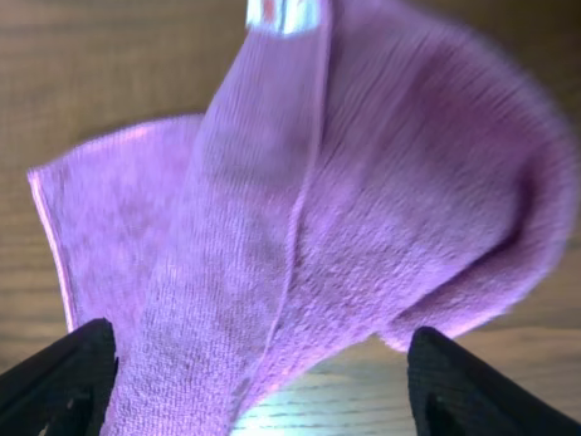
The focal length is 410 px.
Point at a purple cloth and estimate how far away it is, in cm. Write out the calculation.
Position in the image: (321, 216)
Edges: (65, 294), (540, 93)
Size in the image = √((540 − 65)² + (294 − 93)²) = 516 px
Actual size ≈ 25.9 cm
Distance from the camera = focal length × actual size / size in the image = 410 × 25.9 / 516 = 20.6 cm
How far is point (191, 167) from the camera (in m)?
0.213
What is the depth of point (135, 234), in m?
0.217
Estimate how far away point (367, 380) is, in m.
0.195
